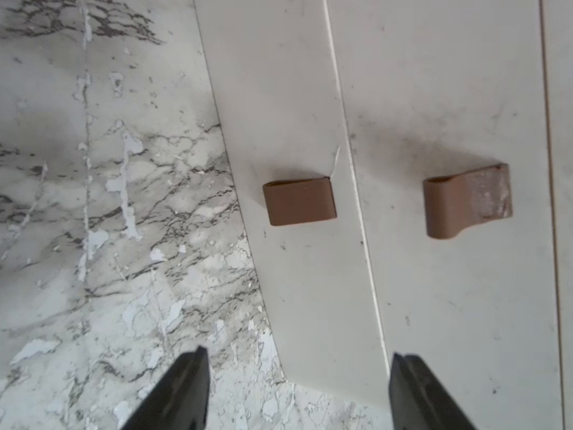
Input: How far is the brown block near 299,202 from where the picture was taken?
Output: 18.5 cm
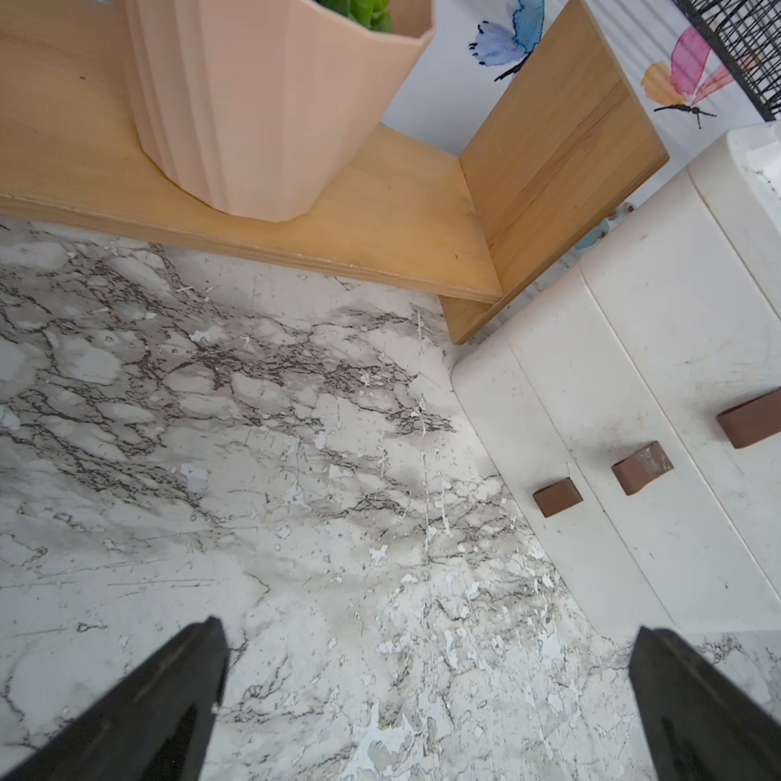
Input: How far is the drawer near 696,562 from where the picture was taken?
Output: 27.2 cm
